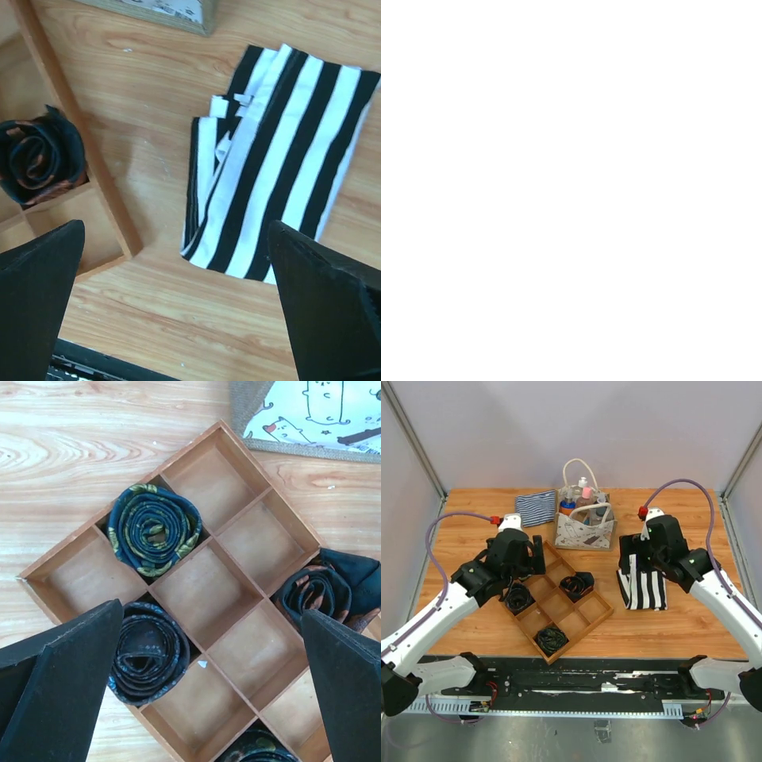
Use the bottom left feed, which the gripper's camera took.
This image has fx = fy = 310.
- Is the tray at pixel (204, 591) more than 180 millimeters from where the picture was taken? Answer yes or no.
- yes
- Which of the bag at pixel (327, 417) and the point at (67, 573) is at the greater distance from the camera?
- the point at (67, 573)
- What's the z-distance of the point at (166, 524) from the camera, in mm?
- around 304 millimeters
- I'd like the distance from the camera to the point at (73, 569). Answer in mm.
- around 347 millimeters
